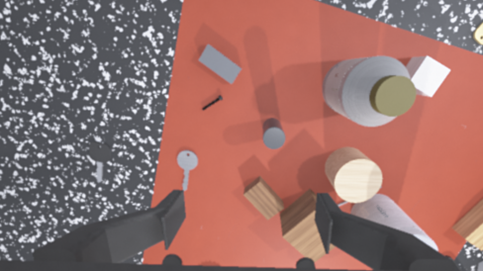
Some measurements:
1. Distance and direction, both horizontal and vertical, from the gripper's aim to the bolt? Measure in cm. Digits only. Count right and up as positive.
-5.6, +2.6
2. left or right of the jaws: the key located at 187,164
left
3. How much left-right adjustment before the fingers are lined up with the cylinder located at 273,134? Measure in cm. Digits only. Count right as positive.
+1.6
